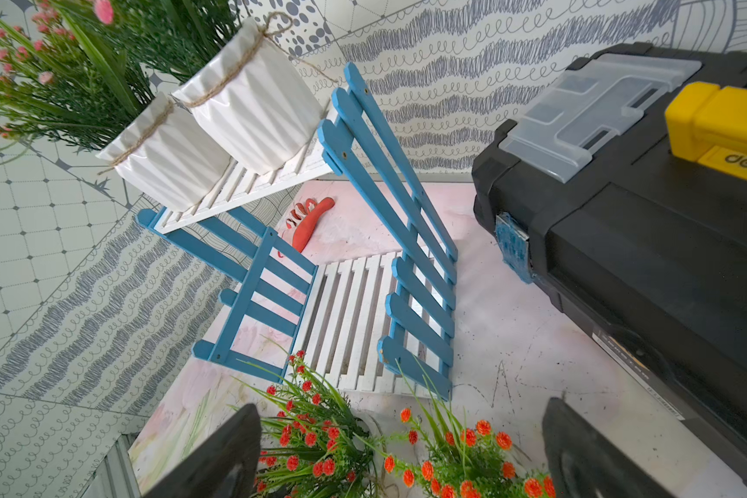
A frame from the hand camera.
If the end effector should aim straight at the jute twine @ (264, 33), what in-plane move is needed? Roughly is fine.
Correction is 11 cm left and 13 cm up.

how far till the fingertips are even with the jute twine @ (264, 33)
Roughly is fine.
About 21 cm.

